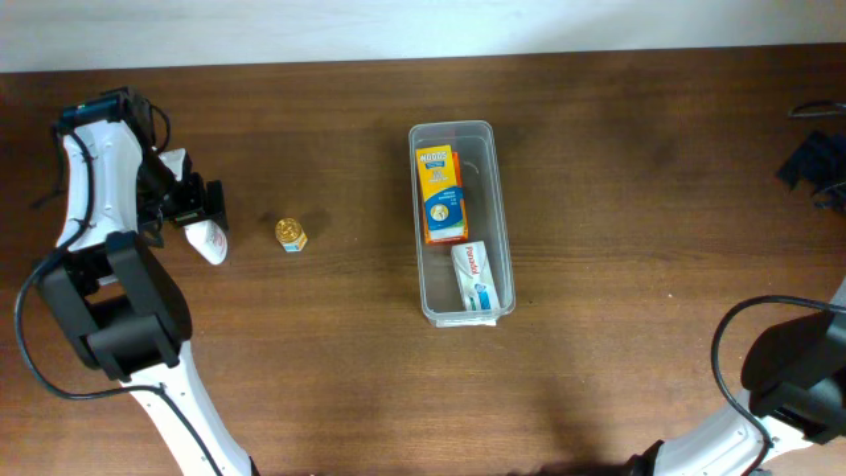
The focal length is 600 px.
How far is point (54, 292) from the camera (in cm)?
52.5
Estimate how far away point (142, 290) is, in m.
0.543
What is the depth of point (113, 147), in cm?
62.7
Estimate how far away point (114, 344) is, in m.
0.556
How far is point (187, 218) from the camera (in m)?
0.819
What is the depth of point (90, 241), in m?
0.543
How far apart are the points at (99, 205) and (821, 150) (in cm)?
76.7
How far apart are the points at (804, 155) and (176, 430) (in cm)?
76.0
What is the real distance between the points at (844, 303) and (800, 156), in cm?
30.3
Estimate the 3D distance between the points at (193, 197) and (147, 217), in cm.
6.6
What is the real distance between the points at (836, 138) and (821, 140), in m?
0.023
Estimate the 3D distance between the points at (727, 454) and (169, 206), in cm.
71.3
